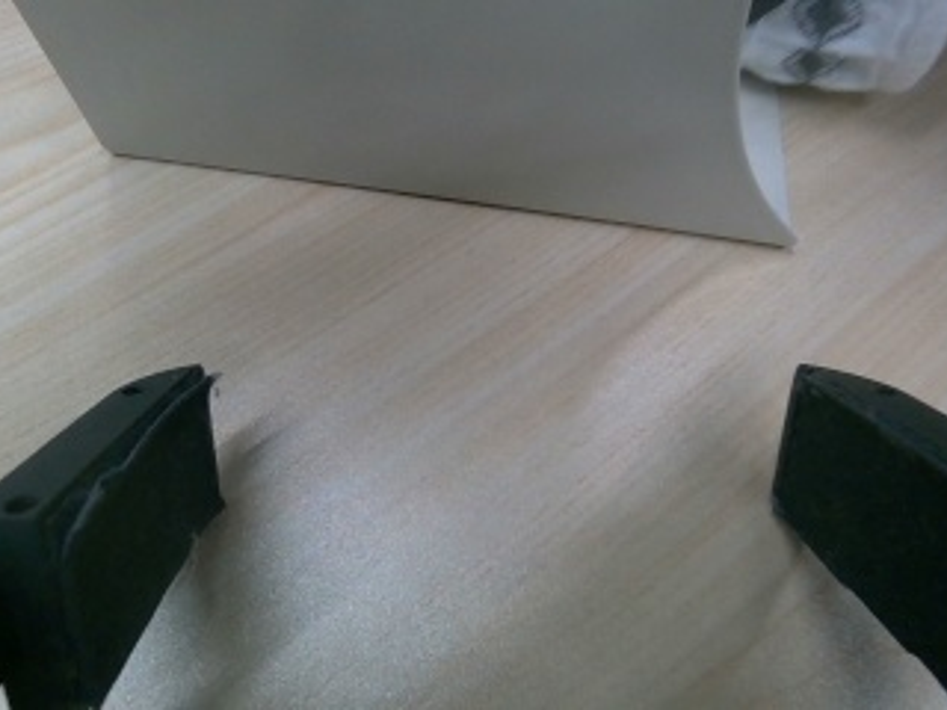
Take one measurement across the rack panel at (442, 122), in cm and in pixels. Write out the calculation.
Real size ≈ 14.6 cm
Edges: (90, 122), (776, 122)
Apparent size = 776 − 90 = 686 px
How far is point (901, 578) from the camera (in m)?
0.069
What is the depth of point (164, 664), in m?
0.091
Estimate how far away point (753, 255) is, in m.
0.125
